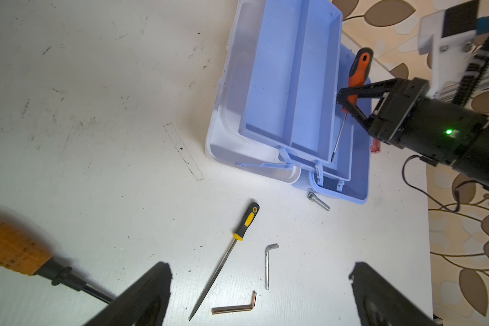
Input: Would a line sliding down from the top of the photo reach the orange-black screwdriver at (360, 67) before the yellow-black screwdriver at (249, 216)?
Output: yes
Input: From the camera's view, to catch the yellow-black screwdriver at (249, 216) before it topples sideways into the orange-black screwdriver at (360, 67), put the support on its left or right side?
Output: right
Input: In a photo editor, should I drag the orange-black screwdriver at (360, 67) left or right to bring it horizontally closer to the yellow-black screwdriver at (249, 216)?
Output: left
